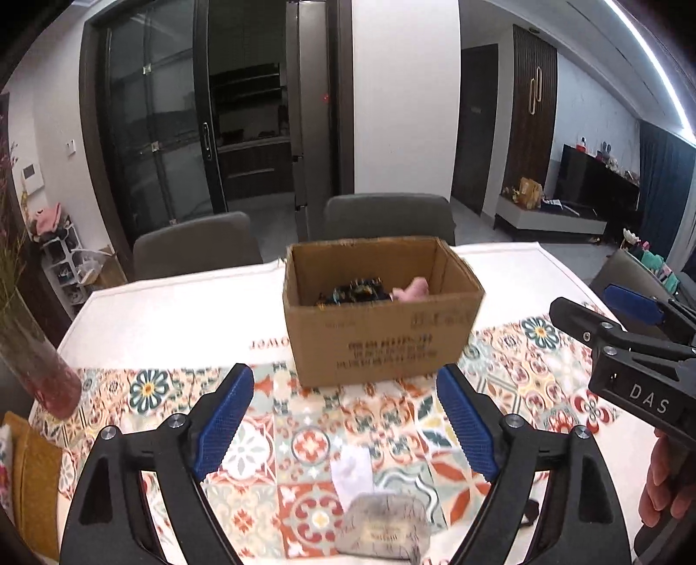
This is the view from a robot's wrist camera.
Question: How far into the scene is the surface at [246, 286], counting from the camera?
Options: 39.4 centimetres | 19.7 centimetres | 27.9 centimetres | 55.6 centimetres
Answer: 55.6 centimetres

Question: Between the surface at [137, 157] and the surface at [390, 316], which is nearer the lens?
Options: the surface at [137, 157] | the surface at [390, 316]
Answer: the surface at [390, 316]

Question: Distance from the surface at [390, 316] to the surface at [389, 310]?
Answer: 0.9 centimetres

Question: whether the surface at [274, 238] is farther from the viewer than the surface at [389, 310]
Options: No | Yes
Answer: Yes

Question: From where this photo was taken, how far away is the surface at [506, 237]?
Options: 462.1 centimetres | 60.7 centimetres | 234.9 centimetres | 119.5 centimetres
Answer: 234.9 centimetres

